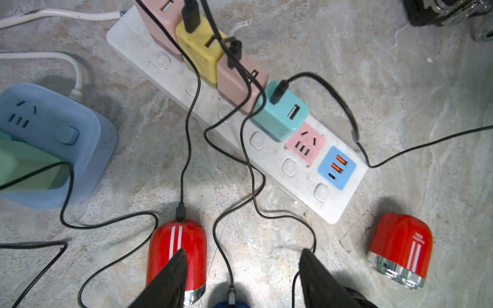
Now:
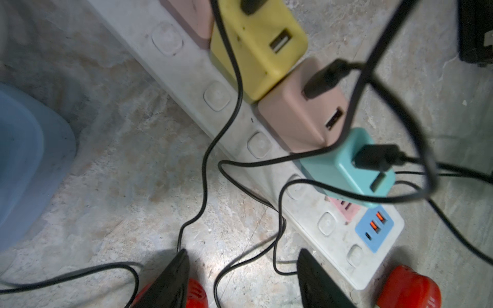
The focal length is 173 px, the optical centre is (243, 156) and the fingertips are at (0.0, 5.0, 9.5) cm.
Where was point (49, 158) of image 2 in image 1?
[103, 139]
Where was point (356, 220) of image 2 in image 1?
[317, 163]
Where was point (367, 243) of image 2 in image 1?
[331, 182]
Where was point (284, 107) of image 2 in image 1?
[222, 78]
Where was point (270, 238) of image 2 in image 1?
[254, 191]
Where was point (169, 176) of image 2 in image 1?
[173, 150]
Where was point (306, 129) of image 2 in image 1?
[236, 87]
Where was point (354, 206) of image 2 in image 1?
[312, 152]
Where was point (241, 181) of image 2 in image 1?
[224, 149]
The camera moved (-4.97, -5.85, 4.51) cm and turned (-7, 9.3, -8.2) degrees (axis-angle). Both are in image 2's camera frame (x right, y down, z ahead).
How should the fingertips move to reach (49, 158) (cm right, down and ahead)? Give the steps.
Match in image 1: (103, 139)
Lens distortion: small
Corrected for the turn = (103, 139) rotated by (7, -9.3, 8.2) degrees = (50, 86)
Shift in y = 86 - 158 = -72 px
Pixels from centre = 86 - 156 = -70 px
Depth = (focal length * move down - pixels from centre * move ahead) / shift = (173 * (-5.85) - (-70) * 4.51) / (-72) = (-1012.05 - (-315.7)) / (-72) = -696.35 / (-72) = 9.7 cm
Right of the camera = (x - centre x) * depth / focal length = (49 - 243) * 9.7 / 173 = -10.9 cm
Down from the camera = (y - centre y) * depth / focal length = (158 - 156) * 9.7 / 173 = 0.1 cm
Offset = (right, down, depth) - fingertips = (-10.9, 0.1, 9.7) - (0.0, 5.0, 9.5) = (-10.9, -4.9, 0.2) cm
Would closing now pinch that exact spot? no
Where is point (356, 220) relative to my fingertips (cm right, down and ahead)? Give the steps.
Match in image 1: (317, 163)
Lens distortion: small
Corrected for the turn = (317, 163) rotated by (7, -9.3, 8.2) degrees = (286, 150)
Shift in x = 286 - 356 = -70 px
Pixels from centre = 286 - 243 = 43 px
Depth = (focal length * move right - pixels from centre * move ahead) / shift = (173 * (-4.97) - 43 * 4.51) / (-70) = (-859.81 - 193.93) / (-70) = -1053.74 / (-70) = 15.1 cm
Right of the camera: about 9.9 cm
Down from the camera: about 5.3 cm
Offset = (right, down, depth) - fingertips = (9.9, 5.3, 15.1) - (0.0, 5.0, 9.5) = (9.9, 0.3, 5.6) cm
Would closing now pinch that exact spot? no
